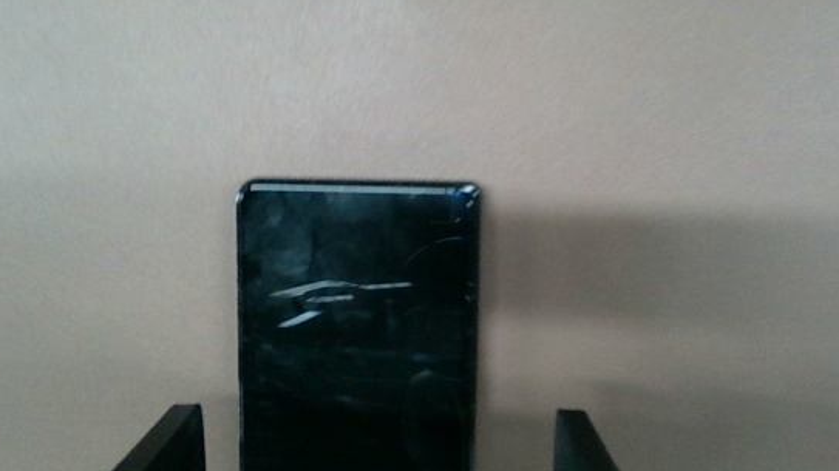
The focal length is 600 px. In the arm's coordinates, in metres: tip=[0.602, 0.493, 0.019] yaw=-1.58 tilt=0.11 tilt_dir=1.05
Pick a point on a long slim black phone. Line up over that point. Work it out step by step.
Long slim black phone: pixel (357, 376)
Where the gripper would land: (393, 399)
Offset right in the image: about -0.011 m
Offset up in the image: about 0.007 m
Image right, in the arm's axes = (cos(yaw), sin(yaw)) = (cos(-1.58), sin(-1.58)) = (-0.009, -1.000)
Image up, in the arm's axes = (-sin(yaw), cos(yaw)) = (1.000, -0.009)
Move = offset right * image right + offset up * image up = -0.011 * (-0.009, -1.000) + 0.007 * (1.000, -0.009) = (0.007, 0.011) m
Goal = tip + move = (0.602, 0.493) + (0.007, 0.011) = (0.609, 0.504) m
Length of the move = sqrt(0.007^2 + 0.011^2) = 0.013 m
Lined up before moving (within 0.02 m)? 0.013 < 0.02, so yes
